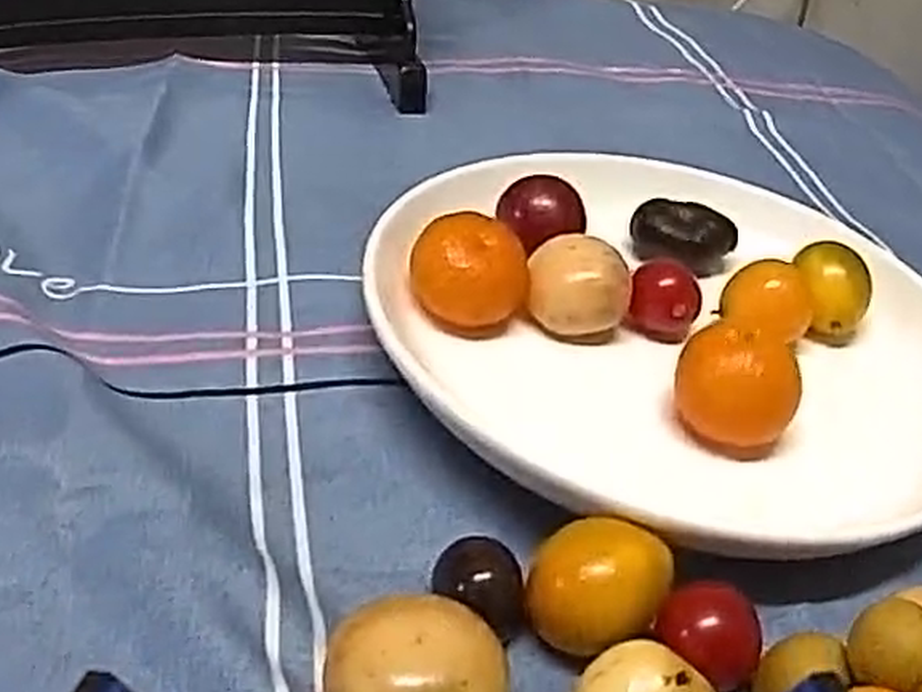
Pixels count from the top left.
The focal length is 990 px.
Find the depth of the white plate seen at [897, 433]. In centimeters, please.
Somewhere near 36.1 cm.

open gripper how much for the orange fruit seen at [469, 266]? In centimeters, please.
About 4.4 cm, judging by the image.

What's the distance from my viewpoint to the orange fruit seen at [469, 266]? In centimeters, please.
36.0 cm.

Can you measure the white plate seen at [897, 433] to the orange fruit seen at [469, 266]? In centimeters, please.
I'd say 18.0 cm.

